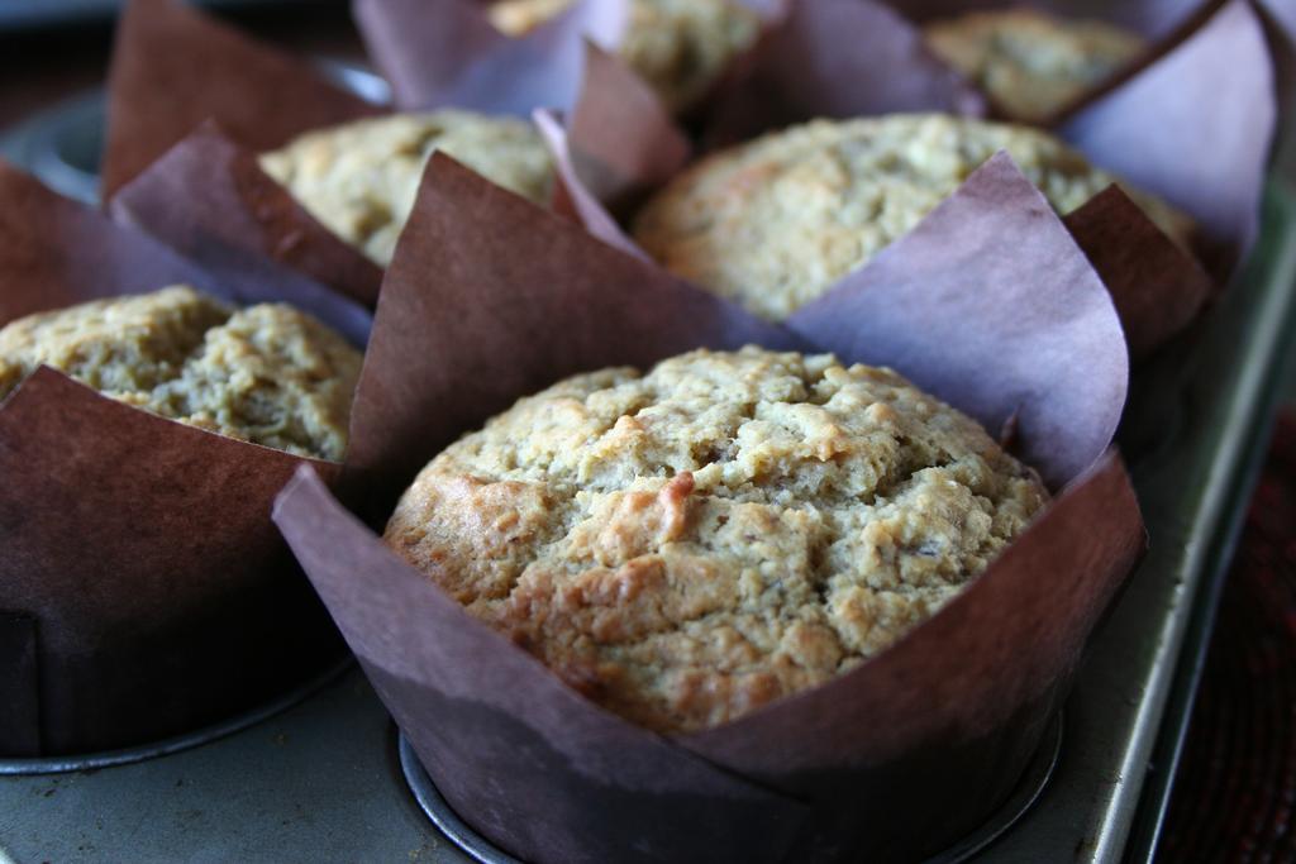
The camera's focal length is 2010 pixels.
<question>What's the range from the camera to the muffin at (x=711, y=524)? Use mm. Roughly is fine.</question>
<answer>Roughly 207 mm.</answer>
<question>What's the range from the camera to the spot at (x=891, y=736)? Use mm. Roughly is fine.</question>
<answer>Roughly 189 mm.</answer>
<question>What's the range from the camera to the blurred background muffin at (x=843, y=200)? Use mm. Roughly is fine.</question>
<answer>Roughly 268 mm.</answer>
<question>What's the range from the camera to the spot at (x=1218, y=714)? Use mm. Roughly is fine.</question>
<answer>Roughly 264 mm.</answer>
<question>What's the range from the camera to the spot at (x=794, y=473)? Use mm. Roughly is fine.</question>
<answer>Roughly 214 mm.</answer>
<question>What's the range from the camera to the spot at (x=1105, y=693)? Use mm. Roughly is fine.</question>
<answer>Roughly 230 mm.</answer>
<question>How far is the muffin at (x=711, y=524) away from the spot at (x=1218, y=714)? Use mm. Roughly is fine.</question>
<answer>Around 93 mm, point to point.</answer>
